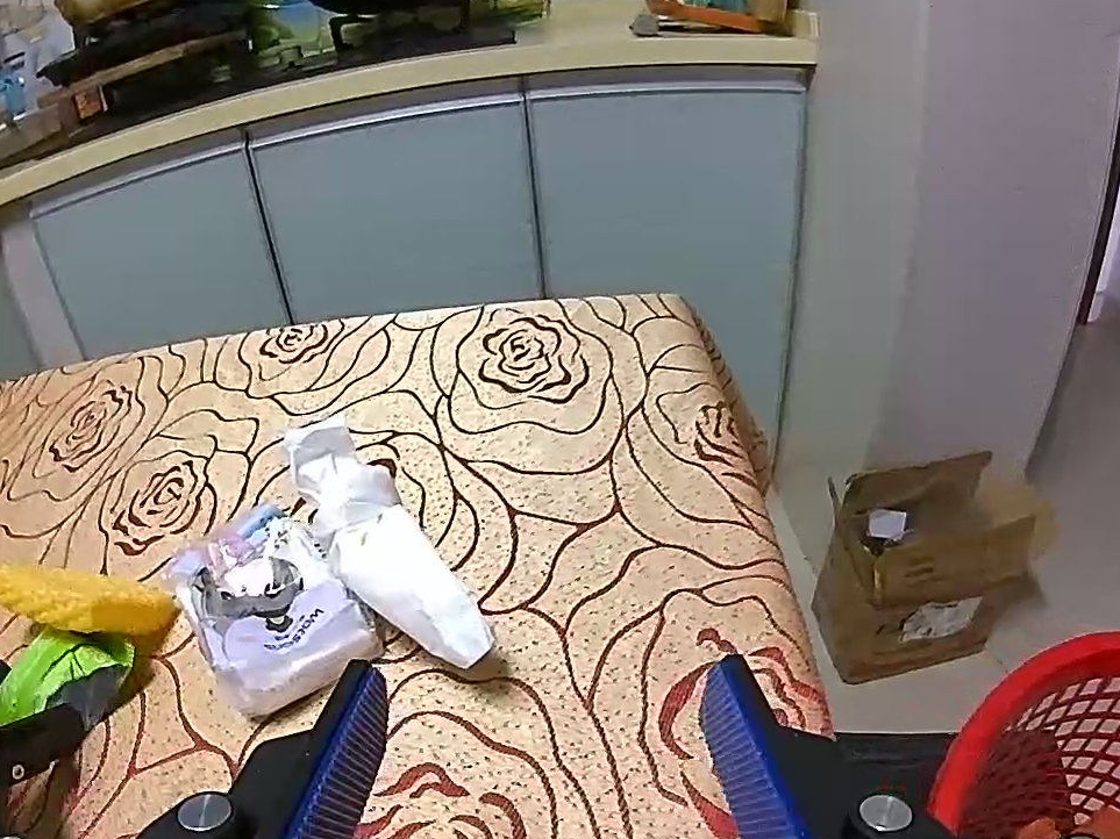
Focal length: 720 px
What width must the gripper clear to close on the white tissue at 368,531? (in centimeters)
2.9 cm.

What depth does the camera see the red basket at? (in centimeters)
20.9 cm.

Measure the red basket at 1098,700 to the white tissue at 368,531, straight line. (in centimeters)
27.7 cm.

What's the distance to the white tissue at 368,531 from the camera position? (in centimeters)
21.3 cm.

